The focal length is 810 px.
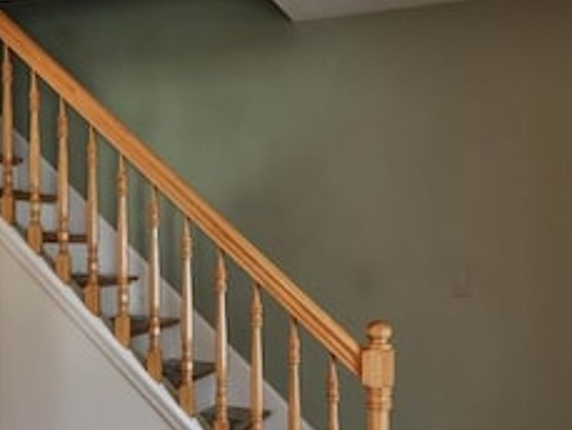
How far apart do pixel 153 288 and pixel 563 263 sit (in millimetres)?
1776

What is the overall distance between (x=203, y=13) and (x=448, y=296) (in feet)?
5.82

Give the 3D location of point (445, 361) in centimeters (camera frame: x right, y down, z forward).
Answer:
(68, 66, 388)

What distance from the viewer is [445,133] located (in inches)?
154

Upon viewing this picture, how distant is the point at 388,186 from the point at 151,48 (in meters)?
1.35

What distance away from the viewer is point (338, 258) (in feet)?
13.1

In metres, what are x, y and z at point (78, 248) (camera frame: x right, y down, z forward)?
(-0.99, 0.16, 3.78)

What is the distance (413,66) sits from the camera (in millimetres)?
3948

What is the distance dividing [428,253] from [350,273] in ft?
1.15

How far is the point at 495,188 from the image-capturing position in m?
3.87

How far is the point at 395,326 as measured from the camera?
155 inches

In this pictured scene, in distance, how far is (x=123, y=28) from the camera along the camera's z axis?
4146 mm

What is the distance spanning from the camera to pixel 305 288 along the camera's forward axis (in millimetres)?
3998

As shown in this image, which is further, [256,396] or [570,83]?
[570,83]

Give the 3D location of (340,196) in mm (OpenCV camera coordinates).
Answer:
(232, -84, 3993)

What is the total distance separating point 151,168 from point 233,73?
108 cm

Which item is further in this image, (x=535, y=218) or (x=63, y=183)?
(x=535, y=218)

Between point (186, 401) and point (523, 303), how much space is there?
1613 mm

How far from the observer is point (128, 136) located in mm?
3197

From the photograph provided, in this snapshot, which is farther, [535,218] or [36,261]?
[535,218]

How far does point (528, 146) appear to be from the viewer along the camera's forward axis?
385 cm
